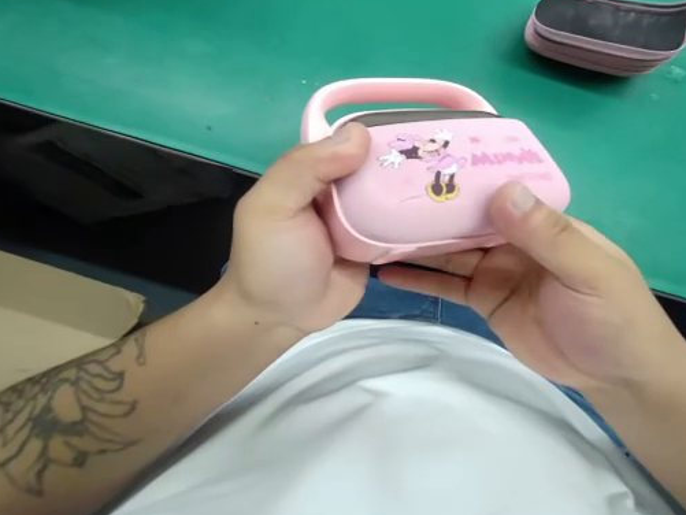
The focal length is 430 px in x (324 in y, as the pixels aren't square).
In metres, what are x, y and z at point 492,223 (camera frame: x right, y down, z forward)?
(0.057, -0.018, 0.159)

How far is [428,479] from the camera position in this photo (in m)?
0.21

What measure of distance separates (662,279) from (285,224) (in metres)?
0.31

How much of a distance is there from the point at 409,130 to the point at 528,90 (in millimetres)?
206

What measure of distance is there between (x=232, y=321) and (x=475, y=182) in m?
0.13

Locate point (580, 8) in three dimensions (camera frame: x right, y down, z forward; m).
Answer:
(0.174, -0.242, 0.273)

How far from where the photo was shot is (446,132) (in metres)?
0.17

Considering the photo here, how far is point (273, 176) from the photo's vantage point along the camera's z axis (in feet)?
0.54

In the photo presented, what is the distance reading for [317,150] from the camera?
157mm

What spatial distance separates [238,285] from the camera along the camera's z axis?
185 millimetres

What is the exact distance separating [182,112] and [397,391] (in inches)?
11.31

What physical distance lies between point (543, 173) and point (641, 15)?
0.805 feet

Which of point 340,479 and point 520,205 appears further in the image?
point 340,479

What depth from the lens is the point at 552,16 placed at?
0.872 feet

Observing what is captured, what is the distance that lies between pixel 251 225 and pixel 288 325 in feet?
0.21

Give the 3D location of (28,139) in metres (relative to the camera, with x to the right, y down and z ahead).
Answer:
(-0.494, -0.251, 0.705)

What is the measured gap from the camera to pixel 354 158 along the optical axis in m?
0.16

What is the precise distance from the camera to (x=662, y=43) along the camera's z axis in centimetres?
26.2

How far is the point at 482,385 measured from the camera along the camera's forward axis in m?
0.27
